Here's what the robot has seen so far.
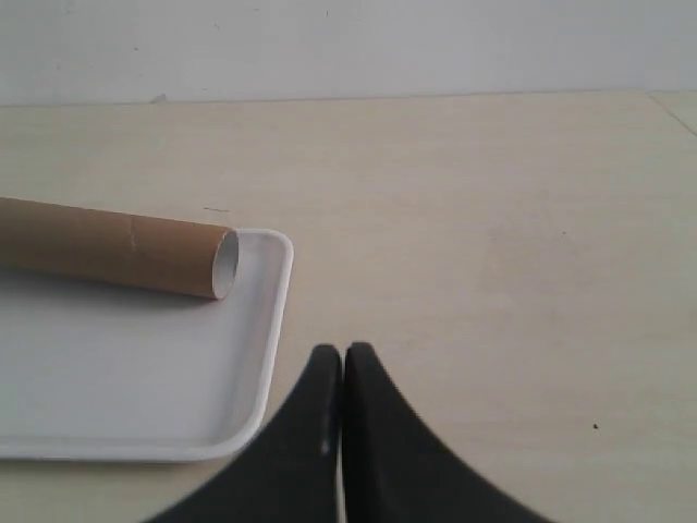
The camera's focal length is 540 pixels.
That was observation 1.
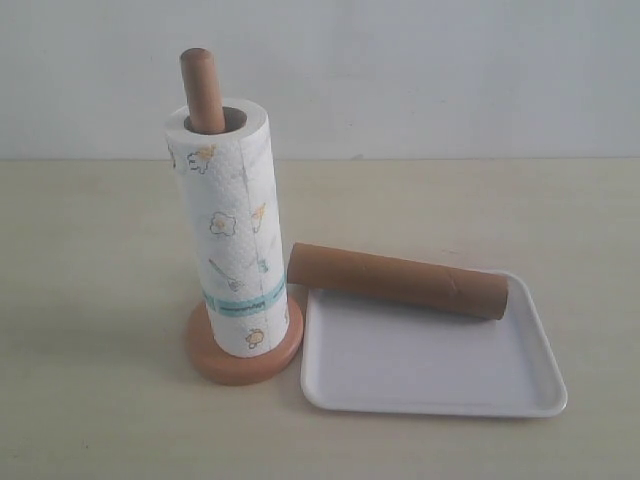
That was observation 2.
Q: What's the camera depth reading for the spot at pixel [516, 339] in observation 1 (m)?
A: 0.340 m.
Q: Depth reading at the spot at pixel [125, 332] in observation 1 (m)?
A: 0.354 m.
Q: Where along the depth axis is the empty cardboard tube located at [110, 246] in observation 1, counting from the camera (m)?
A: 0.359 m.
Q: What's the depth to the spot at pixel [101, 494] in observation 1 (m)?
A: 0.268 m.
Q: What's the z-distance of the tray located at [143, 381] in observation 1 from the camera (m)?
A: 0.322 m.
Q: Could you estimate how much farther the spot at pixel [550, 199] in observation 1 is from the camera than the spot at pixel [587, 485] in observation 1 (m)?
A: 0.204 m.
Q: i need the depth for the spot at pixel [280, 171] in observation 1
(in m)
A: 0.524 m.
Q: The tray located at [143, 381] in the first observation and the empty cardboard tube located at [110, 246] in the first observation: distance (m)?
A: 0.095 m.
